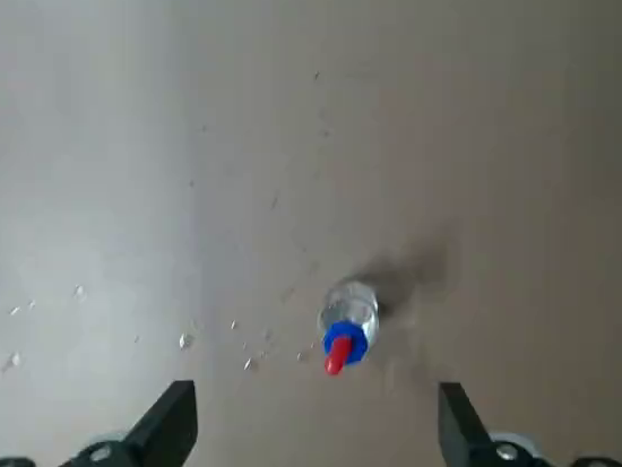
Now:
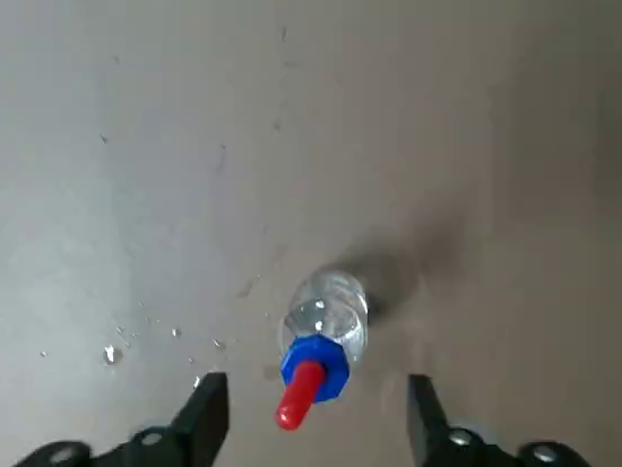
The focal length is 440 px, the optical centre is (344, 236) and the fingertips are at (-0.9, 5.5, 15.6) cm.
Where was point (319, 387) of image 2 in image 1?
[348, 353]
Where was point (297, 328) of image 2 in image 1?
[329, 319]
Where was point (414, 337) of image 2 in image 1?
[411, 331]
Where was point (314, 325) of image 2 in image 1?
[344, 315]
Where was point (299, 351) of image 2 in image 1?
[335, 329]
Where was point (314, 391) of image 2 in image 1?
[346, 355]
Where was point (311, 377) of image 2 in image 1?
[344, 345]
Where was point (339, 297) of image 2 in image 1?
[359, 299]
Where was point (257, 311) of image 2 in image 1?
[295, 310]
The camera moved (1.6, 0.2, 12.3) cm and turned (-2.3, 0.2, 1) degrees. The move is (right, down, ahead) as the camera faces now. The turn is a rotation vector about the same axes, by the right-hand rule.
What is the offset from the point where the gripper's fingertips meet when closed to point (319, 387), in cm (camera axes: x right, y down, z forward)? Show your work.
Same point in image 1: (348, 353)
Lens distortion: small
Without the rotation = (348, 353) rotated by (2.3, -0.2, -1) degrees = (348, 334)
Parallax in y = 334 − 387 = -53 px
Pixels from centre = 334 − 236 = 98 px
Depth = (focal length × move down − pixels from centre × move ahead) ÷ parallax = (440 × 0.2 − 98 × 12.3) ÷ (-53) = (88 − 1205.4) ÷ (-53) = -1117.4 ÷ (-53) = 21.1 cm
Right of the camera = (x − centre x) × depth ÷ focal length = (319 − 344) × 21.1 ÷ 440 = -1.2 cm
Down from the camera = (y − centre y) × depth ÷ focal length = (387 − 236) × 21.1 ÷ 440 = 7.2 cm
From the fingertips = (right, down, depth) − fingertips = (-1.2, 7.2, 21.1) − (-0.9, 5.5, 15.6) = (-0.3, 1.7, 5.5) cm
Between the fingers? no
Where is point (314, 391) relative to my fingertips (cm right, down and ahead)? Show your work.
Same point in image 1: (346, 355)
Lens distortion: small
Without the rotation = (346, 355) rotated by (2.3, -0.2, -1) degrees = (346, 336)
Parallax in y = 336 − 391 = -55 px
Pixels from centre = 336 − 236 = 100 px
Depth = (focal length × move down − pixels from centre × move ahead) ÷ parallax = (440 × 0.2 − 100 × 12.3) ÷ (-55) = (88 − 1230) ÷ (-55) = -1142 ÷ (-55) = 20.8 cm
Right of the camera = (x − centre x) × depth ÷ focal length = (314 − 344) × 20.8 ÷ 440 = -1.4 cm
Down from the camera = (y − centre y) × depth ÷ focal length = (391 − 236) × 20.8 ÷ 440 = 7.3 cm
From the fingertips = (right, down, depth) − fingertips = (-1.4, 7.3, 20.8) − (-0.9, 5.5, 15.6) = (-0.5, 1.8, 5.2) cm
Between the fingers? no
